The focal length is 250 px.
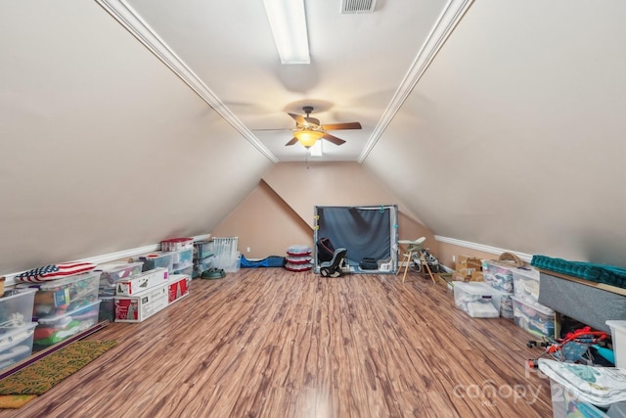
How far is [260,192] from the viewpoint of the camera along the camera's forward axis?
6.68m

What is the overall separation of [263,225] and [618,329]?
5985 millimetres

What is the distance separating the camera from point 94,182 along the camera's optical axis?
7.89ft

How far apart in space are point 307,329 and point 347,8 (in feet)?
10.0

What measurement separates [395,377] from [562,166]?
6.96ft

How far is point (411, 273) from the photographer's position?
5668 millimetres

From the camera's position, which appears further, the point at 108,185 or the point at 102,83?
the point at 108,185

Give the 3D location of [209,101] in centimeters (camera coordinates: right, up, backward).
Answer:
(-113, 118, -273)

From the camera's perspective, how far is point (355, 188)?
6.27 m

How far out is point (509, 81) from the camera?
1.70 meters

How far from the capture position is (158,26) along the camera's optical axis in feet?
5.76

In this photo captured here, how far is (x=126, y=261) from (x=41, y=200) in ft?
6.75

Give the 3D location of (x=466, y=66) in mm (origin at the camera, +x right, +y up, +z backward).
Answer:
(1136, 1060, -1855)

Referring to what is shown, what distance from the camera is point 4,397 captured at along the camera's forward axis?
6.00ft

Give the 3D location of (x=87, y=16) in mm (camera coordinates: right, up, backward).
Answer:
(-1327, 1134, -1471)

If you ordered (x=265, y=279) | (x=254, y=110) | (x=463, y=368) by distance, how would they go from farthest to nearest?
(x=265, y=279), (x=254, y=110), (x=463, y=368)

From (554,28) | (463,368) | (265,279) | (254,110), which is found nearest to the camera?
(554,28)

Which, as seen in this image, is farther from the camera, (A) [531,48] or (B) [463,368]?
(B) [463,368]

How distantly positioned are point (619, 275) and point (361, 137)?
3.32 metres

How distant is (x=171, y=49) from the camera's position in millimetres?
1968

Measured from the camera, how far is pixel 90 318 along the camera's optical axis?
297 centimetres

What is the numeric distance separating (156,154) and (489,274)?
459cm

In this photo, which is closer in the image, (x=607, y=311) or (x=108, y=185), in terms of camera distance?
(x=607, y=311)
